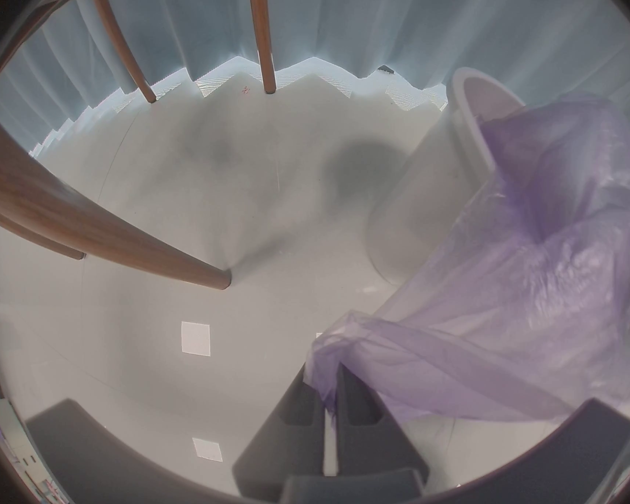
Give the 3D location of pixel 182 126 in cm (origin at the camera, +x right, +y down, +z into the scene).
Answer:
(-29.8, -27.7, 32.3)

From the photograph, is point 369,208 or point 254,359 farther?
point 369,208

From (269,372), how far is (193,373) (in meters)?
0.118

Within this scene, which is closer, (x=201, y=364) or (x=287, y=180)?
(x=201, y=364)

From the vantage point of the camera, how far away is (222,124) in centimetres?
32.8

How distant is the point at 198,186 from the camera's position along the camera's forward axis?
0.299 m

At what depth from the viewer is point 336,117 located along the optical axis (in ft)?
1.142

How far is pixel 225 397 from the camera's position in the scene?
0.223 metres

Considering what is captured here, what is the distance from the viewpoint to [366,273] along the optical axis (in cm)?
29.1

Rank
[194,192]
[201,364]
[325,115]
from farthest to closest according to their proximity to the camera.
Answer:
1. [325,115]
2. [194,192]
3. [201,364]

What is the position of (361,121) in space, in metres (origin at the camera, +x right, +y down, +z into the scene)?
(0.097, -0.281, 0.351)

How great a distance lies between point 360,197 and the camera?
1.041 feet

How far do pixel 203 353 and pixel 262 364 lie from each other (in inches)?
3.51

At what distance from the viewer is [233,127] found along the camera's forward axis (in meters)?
0.329

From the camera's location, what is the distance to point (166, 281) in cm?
25.5

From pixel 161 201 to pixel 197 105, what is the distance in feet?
0.829

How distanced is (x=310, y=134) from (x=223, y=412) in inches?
19.68

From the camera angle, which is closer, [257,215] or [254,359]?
[254,359]

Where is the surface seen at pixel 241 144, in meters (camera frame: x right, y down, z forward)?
(-0.142, -0.205, 0.322)

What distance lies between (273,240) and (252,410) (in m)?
0.260

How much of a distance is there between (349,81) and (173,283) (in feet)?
1.904

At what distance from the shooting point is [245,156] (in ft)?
1.041

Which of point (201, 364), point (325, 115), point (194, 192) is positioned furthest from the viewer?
point (325, 115)
